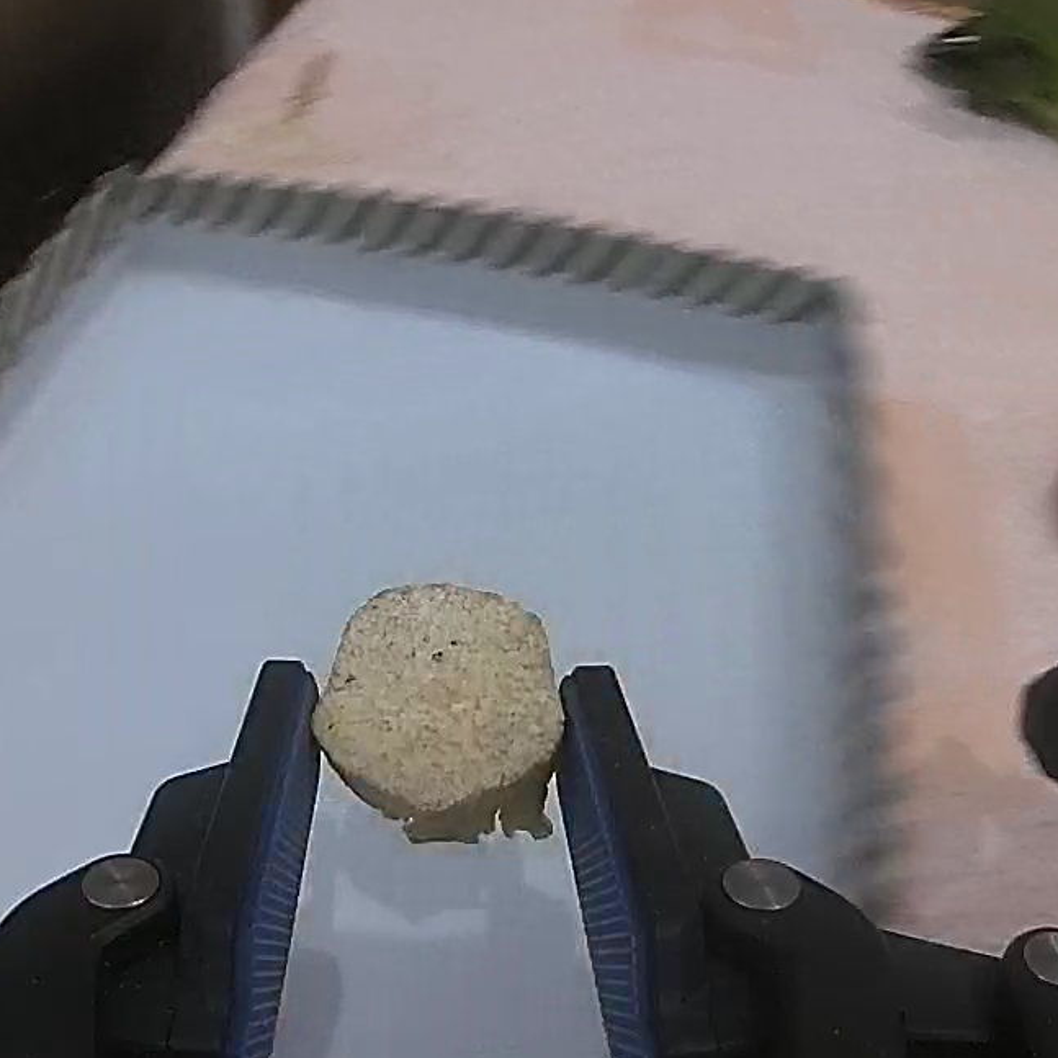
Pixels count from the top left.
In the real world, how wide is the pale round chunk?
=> 2.8 centimetres, roughly.
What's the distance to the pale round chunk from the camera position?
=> Depth: 11.1 centimetres.
